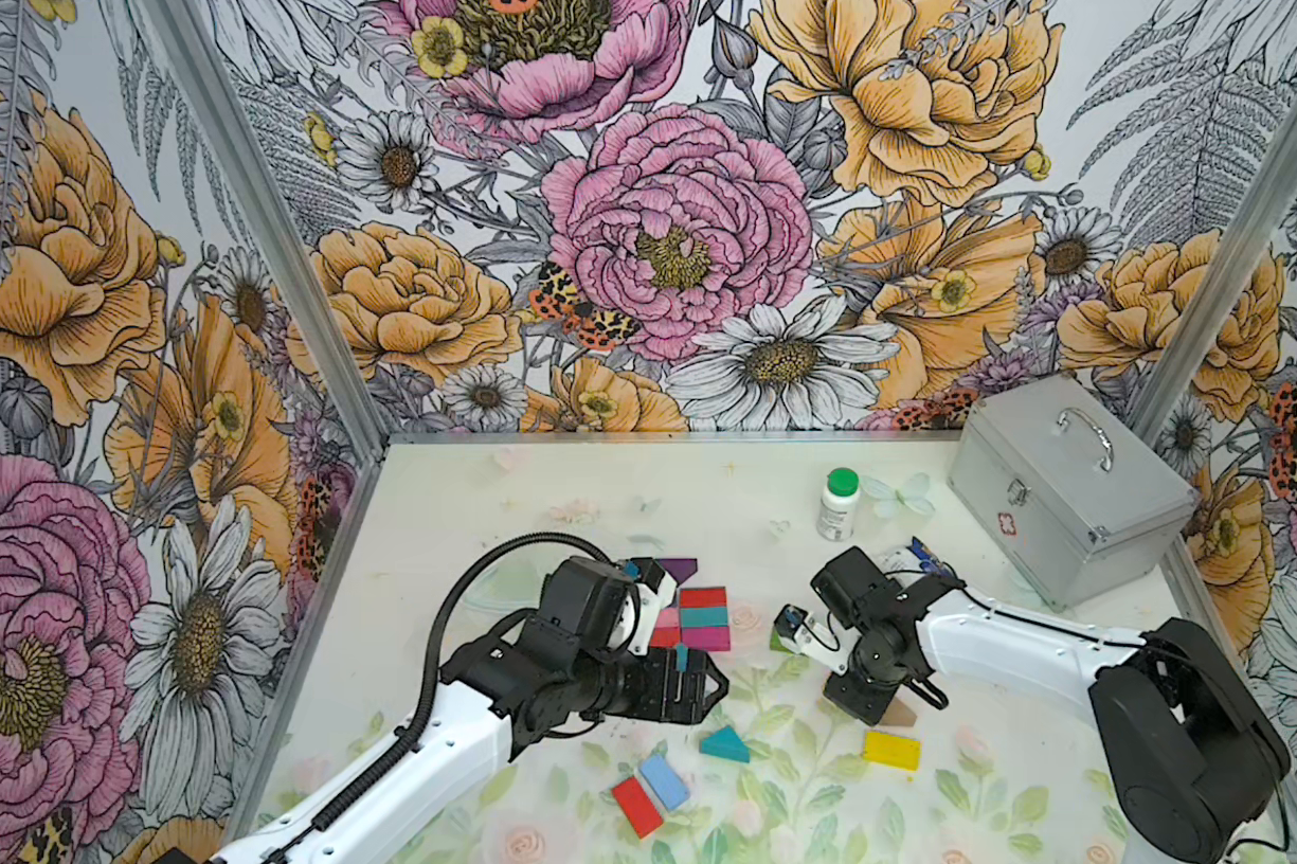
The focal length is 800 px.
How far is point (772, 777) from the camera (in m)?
0.901
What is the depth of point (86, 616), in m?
0.713
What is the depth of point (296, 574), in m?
1.072
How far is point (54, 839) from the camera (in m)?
0.679
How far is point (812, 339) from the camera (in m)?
1.141
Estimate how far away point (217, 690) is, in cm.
89.6
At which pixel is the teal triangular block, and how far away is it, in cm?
(725, 742), 91.1 cm
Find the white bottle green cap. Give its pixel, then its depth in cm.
(834, 517), 107.8 cm
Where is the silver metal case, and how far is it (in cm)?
(1032, 466), 99.5 cm
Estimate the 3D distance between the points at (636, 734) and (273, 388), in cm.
62.9
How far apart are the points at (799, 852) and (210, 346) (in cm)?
84.5
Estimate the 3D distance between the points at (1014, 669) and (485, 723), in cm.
38.2
